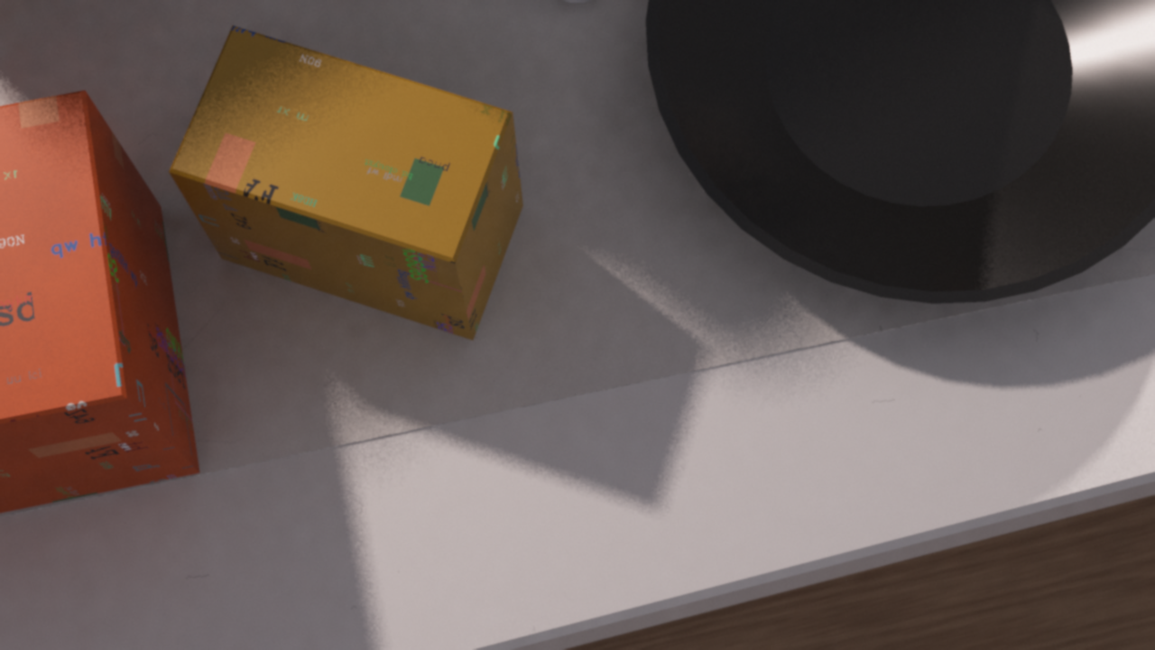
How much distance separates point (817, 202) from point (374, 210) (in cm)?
11.6

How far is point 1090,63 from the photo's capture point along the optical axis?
17.94 inches

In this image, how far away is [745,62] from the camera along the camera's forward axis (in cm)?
45.6

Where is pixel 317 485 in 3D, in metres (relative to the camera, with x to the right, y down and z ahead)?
(-0.063, 0.039, 0.433)

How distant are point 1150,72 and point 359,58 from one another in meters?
0.200

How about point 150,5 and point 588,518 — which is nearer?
point 588,518

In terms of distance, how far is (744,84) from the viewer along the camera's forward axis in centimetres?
45.3

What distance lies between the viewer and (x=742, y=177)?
1.434 ft

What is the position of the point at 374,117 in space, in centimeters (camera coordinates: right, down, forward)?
(-4.5, -4.6, 39.6)

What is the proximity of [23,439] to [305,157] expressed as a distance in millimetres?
85

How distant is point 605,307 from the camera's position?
44.5 centimetres

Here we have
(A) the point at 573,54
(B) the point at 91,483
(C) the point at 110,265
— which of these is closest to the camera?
(C) the point at 110,265

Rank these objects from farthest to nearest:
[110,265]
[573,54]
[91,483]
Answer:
[573,54]
[91,483]
[110,265]

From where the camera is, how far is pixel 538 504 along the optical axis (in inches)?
16.97

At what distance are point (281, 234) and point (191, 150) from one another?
0.029m

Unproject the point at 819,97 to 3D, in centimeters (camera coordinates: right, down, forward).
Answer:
(6.2, -5.8, 45.6)

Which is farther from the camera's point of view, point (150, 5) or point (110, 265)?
point (150, 5)

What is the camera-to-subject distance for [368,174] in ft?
1.285

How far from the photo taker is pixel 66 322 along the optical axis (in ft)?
1.213

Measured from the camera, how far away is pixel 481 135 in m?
0.394

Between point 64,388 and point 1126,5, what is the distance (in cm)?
27.5

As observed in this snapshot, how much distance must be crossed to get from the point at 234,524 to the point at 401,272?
0.253ft

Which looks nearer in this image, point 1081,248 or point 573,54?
point 1081,248
